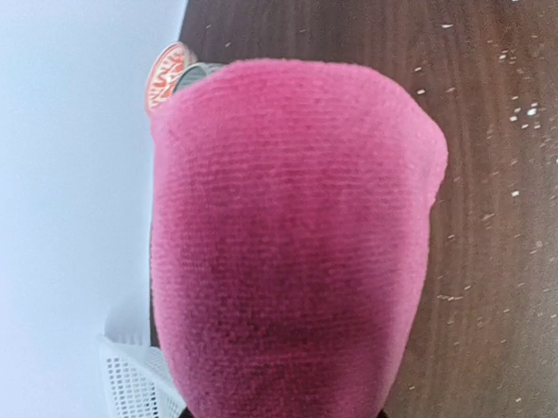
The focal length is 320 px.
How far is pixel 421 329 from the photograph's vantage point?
217mm

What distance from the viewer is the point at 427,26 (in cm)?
22.4

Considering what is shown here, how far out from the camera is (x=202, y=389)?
0.200 ft

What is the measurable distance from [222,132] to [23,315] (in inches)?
20.88

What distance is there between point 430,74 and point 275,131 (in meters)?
0.225

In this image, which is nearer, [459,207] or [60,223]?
[459,207]

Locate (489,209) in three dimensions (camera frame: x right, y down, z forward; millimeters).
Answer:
(149, -1, 192)

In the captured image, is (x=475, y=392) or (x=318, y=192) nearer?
(x=318, y=192)

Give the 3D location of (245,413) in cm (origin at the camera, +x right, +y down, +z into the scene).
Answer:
(-0.7, 4.4, 5.9)

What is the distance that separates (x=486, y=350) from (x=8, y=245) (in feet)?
1.933

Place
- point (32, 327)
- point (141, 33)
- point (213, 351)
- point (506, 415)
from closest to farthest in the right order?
1. point (213, 351)
2. point (506, 415)
3. point (32, 327)
4. point (141, 33)

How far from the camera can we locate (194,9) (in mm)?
487

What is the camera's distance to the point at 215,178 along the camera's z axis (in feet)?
0.202

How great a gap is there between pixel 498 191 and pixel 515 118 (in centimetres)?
5.5

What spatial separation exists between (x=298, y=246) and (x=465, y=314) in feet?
0.660

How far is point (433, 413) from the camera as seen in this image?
198 mm

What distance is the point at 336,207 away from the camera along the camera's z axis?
0.203 feet

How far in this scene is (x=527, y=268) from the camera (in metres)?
0.170

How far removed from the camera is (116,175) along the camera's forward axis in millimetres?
486

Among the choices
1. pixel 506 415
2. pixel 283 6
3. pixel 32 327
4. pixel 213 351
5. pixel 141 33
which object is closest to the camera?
pixel 213 351

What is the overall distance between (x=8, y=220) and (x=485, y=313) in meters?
0.583

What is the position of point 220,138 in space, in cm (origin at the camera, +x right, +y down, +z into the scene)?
(-1.2, -1.4, 6.1)

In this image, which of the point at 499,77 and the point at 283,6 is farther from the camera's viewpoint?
the point at 283,6
